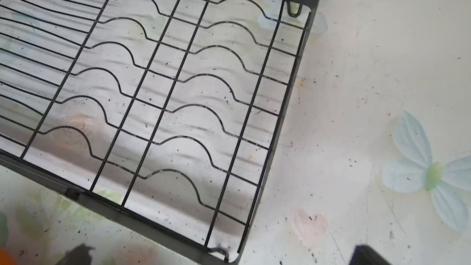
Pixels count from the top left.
To move the dish rack at [103, 54] away from the middle of the image, do I slide it right or left?
left
To remove the part of the dish rack at [103, 54] from the shot by discarding one half, right or left, which half goes?
left
